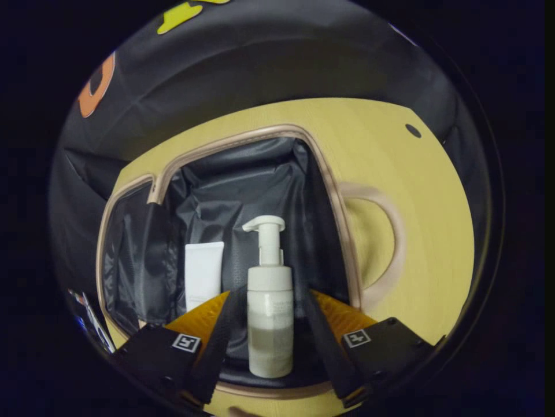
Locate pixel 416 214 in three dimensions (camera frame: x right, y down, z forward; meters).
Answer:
(0.207, 0.009, 0.208)

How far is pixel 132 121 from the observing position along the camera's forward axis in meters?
0.348

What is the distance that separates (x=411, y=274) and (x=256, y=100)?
0.506 meters

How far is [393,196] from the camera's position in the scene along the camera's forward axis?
22.7 centimetres

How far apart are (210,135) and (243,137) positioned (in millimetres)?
191

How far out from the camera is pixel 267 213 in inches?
9.17

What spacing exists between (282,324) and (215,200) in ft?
0.683

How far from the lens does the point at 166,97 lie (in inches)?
12.25

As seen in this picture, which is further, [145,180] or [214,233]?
[145,180]

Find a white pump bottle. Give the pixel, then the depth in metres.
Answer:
[270, 325], 0.110 metres

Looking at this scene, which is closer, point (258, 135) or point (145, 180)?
point (258, 135)

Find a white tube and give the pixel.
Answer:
[203, 274]

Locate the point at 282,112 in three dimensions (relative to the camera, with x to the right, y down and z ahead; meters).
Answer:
(0.014, -0.252, 0.364)

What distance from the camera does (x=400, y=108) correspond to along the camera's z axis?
0.348 meters

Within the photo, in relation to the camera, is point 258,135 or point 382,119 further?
point 382,119

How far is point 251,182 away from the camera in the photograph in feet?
0.861

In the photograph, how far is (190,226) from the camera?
238 millimetres

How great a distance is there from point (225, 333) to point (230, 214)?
183 mm

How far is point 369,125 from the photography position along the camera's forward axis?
0.310m

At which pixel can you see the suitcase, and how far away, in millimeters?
(243,136), 233 millimeters
